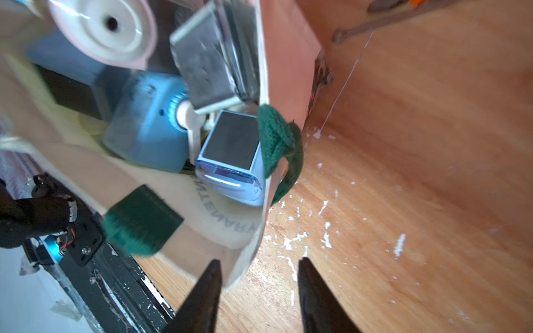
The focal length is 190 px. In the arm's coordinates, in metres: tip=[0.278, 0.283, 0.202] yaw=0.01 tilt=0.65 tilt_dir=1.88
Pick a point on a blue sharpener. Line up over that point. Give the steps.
Blue sharpener: pixel (231, 155)
Going straight down, the gripper lands at: (289, 220)
Gap right in the image ≈ -0.032 m
Gap up in the image ≈ 0.062 m
Image right, in the arm's axes = (cos(yaw), sin(yaw)) = (cos(0.01), sin(0.01)) = (1.000, 0.010)
Image up, in the arm's axes = (-sin(yaw), cos(yaw)) = (-0.010, 1.000)
Move = gap right × image right + gap up × image up = -0.032 × (1.000, 0.010) + 0.062 × (-0.010, 1.000) = (-0.033, 0.062) m
New position = tip + move = (0.278, 0.283) + (-0.033, 0.062) = (0.245, 0.345) m
Distance to move = √((-0.033)² + 0.062²) = 0.070 m
Already lined up (within 0.02 m)? 0.070 ≥ 0.02, so no
